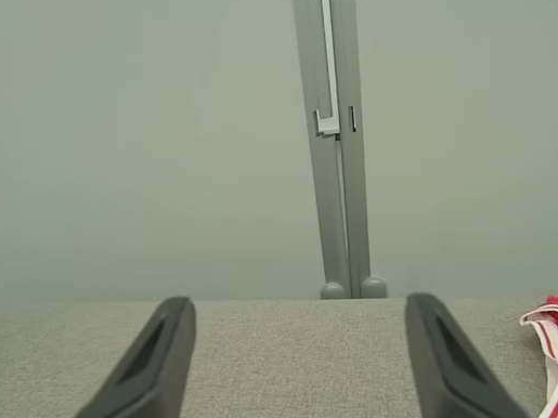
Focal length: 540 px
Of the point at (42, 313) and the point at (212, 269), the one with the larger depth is the point at (212, 269).
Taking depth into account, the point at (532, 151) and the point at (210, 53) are 16in apart.
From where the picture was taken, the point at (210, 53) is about 28in away.
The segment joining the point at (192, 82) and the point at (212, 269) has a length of 11in.
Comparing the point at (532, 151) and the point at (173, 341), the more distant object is the point at (532, 151).
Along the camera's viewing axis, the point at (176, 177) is 30in out.
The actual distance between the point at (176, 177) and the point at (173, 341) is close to 27in.
